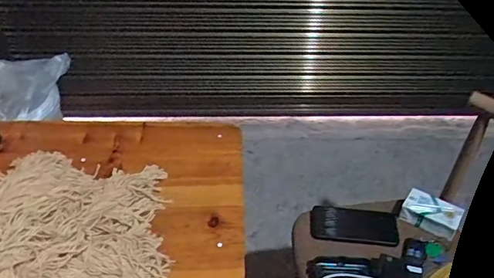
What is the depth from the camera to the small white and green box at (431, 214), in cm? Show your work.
Edge pixels: (403, 202), (459, 226)
Physical span across the view ≈ 12.4 cm
Span in pixels = √((459 - 403)² + (226 - 202)²) = 61 px
Focal length ≈ 440 px
Distance from the camera = focal length · physical span / span in pixels = 440 · 12.4 / 61 = 89.4 cm
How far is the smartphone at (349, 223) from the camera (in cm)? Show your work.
Edge pixels: (309, 222), (398, 231)
Physical span across the view ≈ 18.1 cm
Span in pixels = √((398 - 309)² + (231 - 222)²) = 89 px
Distance from the camera = focal length · physical span / span in pixels = 440 · 18.1 / 89 = 89.5 cm
